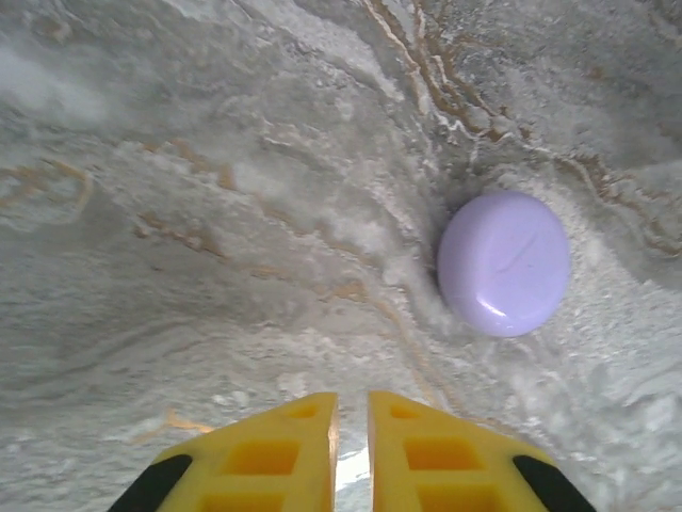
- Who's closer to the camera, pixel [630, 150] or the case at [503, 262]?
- the case at [503, 262]
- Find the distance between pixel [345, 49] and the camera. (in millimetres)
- 133 mm
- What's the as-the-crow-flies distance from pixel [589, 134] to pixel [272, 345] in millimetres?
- 157 mm
